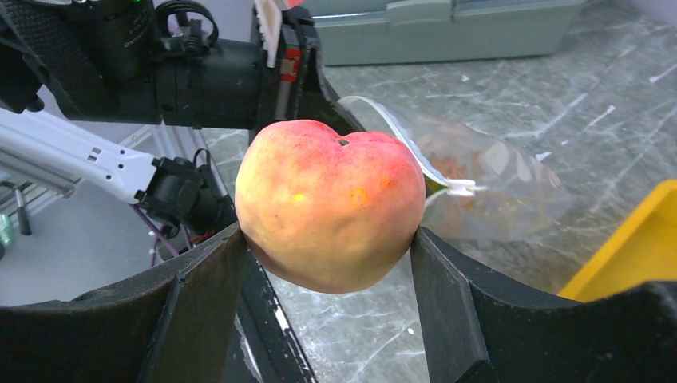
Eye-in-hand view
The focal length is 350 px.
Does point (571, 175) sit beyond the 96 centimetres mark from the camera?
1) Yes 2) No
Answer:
2) No
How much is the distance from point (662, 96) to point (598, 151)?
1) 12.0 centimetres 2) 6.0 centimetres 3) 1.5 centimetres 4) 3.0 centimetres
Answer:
1) 12.0 centimetres
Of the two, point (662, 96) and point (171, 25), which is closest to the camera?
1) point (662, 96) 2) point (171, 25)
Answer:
2) point (171, 25)
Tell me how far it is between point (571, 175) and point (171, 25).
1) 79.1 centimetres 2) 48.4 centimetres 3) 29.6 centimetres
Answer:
2) 48.4 centimetres
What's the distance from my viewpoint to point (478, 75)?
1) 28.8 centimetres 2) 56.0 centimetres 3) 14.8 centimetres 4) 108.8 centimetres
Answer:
2) 56.0 centimetres
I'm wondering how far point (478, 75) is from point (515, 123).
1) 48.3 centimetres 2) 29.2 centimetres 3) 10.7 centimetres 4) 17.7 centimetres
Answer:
3) 10.7 centimetres
